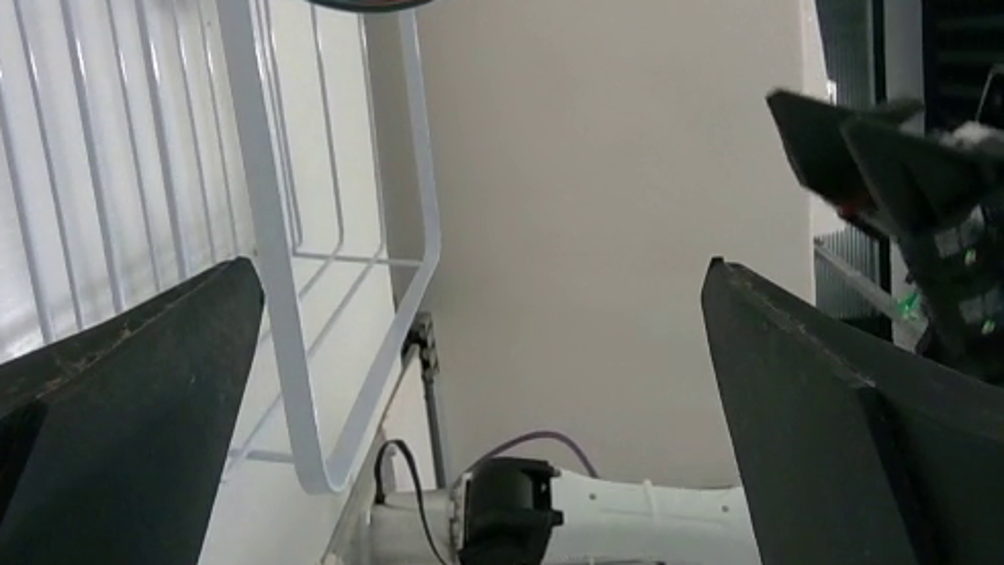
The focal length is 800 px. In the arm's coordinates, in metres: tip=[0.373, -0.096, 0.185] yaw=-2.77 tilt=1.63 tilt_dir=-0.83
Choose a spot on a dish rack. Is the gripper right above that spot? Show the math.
Dish rack: at (166, 156)
Spot straight below the gripper: left of the picture
Offset right in the picture ~ 0.065 m
Offset up in the picture ~ 0.242 m
Picture right, in the arm's axes = (cos(yaw), sin(yaw)) = (cos(-2.77), sin(-2.77)) = (-0.932, -0.363)
Picture up, in the arm's axes = (-sin(yaw), cos(yaw)) = (0.363, -0.932)
Move = offset right * picture right + offset up * picture up = 0.065 * (-0.932, -0.363) + 0.242 * (0.363, -0.932) = (0.027, -0.249) m
Goal = tip + move = (0.373, -0.096) + (0.027, -0.249) = (0.400, -0.345) m
Distance to move = sqrt(0.027**2 + (-0.249)**2) = 0.250 m
Lined up (within 0.02 m)? 0.250 >= 0.02, so no
